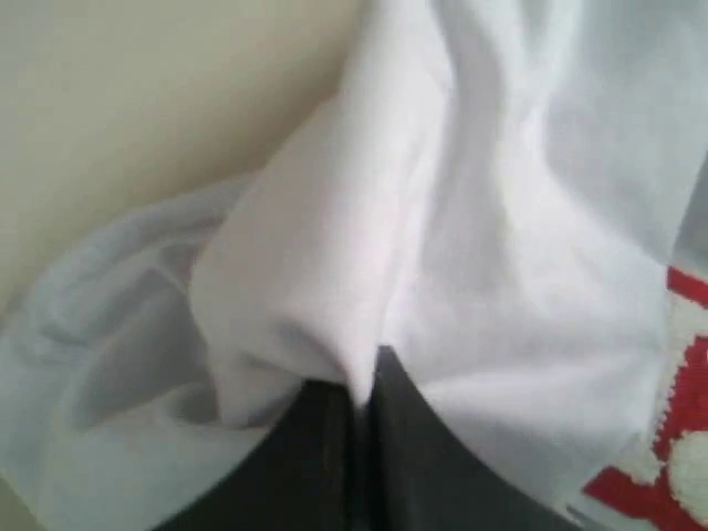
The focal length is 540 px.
> In this picture, how far from the camera is point <676, 454> in m? Format: JSON
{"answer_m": 0.187}
> Is point <249, 164> nearer the camera than point <254, 510> is? Format: JSON
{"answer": false}
> How far would I have to move to get from point <254, 510> to point <685, 378> in a straight line in m? Format: JSON
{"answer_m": 0.182}
> For this image, determine the depth of point <685, 378>. In m, please. Format: JSON
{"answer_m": 0.191}
> what is distance between point <315, 361> and point <290, 37>
In m, please. Format: JSON
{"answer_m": 0.151}
> Tell me how far into the scene point <315, 361> sits, measured from the camera. In m, please. Format: JSON
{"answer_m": 0.107}
> Measure point <90, 252> to point <249, 164>, straight line. In m, please. Format: JSON
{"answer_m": 0.070}
